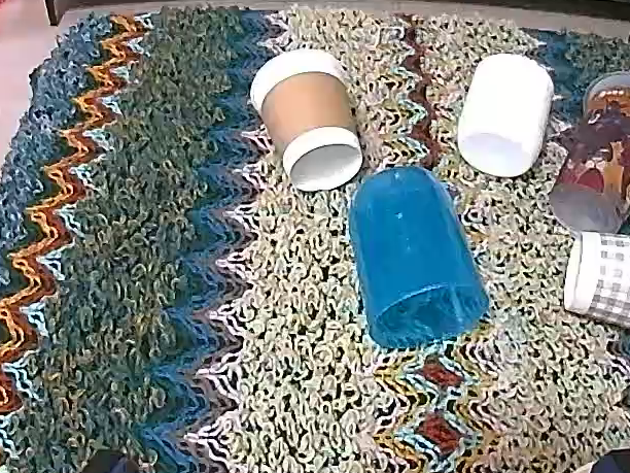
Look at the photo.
To grasp the blue plastic cup at pixel (417, 274), the gripper must open about 63 mm.
The real width of the small white cup at pixel (502, 116) is roughly 61 mm.
Between the blue plastic cup at pixel (417, 274) and the small white cup at pixel (502, 116), the greater distance from the camera belongs to the small white cup.
The object referred to as the blue plastic cup at pixel (417, 274) is roughly 106 mm long.
